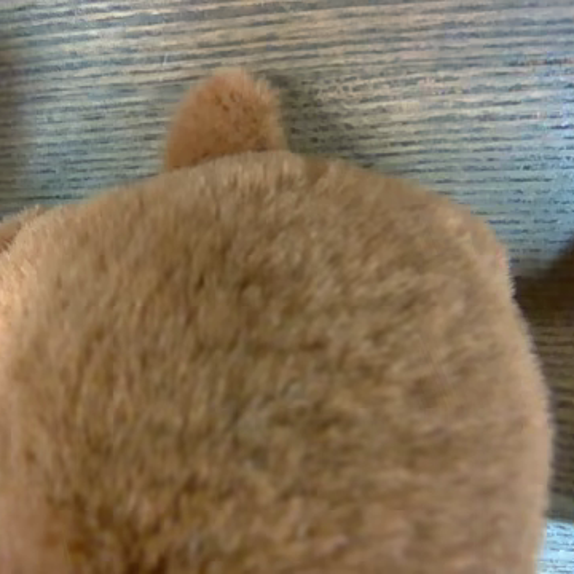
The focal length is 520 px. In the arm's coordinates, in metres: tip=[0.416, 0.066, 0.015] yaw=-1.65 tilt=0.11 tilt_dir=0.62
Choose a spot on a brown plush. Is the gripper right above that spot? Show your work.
Brown plush: at (209, 365)
Going straight down, the gripper lands at: (218, 399)
Offset right in the image ≈ 0.002 m
Offset up in the image ≈ 0.037 m
Image right, in the arm's axes = (cos(yaw), sin(yaw)) = (cos(-1.65), sin(-1.65)) = (-0.079, -0.997)
Image up, in the arm's axes = (-sin(yaw), cos(yaw)) = (0.997, -0.079)
Move = offset right · image right + offset up · image up = 0.002 · (-0.079, -0.997) + 0.037 · (0.997, -0.079) = (0.037, -0.005) m
Target = tip + move = (0.416, 0.066) + (0.037, -0.005) = (0.453, 0.061) m
Distance to move = √(0.037² + (-0.005)²) = 0.037 m
Lined up (within 0.02 m)? 0.037 ≥ 0.02, so no
